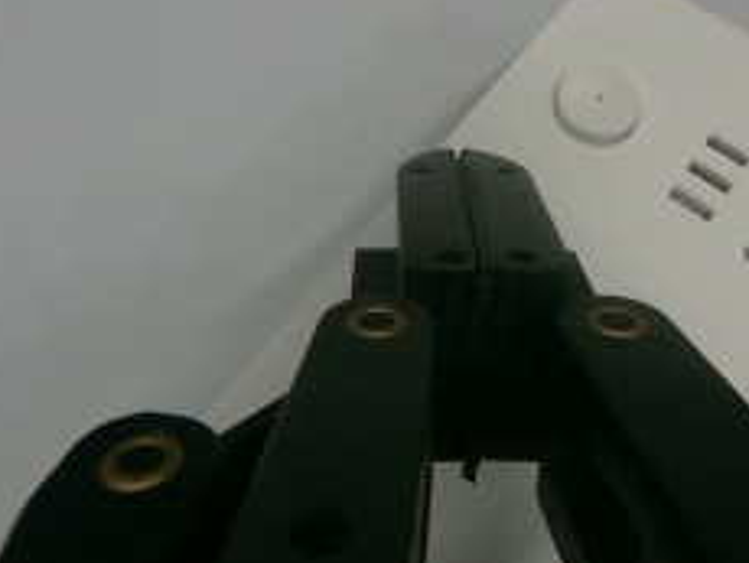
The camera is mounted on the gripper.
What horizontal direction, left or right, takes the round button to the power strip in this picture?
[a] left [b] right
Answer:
[b]
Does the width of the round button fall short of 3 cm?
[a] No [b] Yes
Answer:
[b]
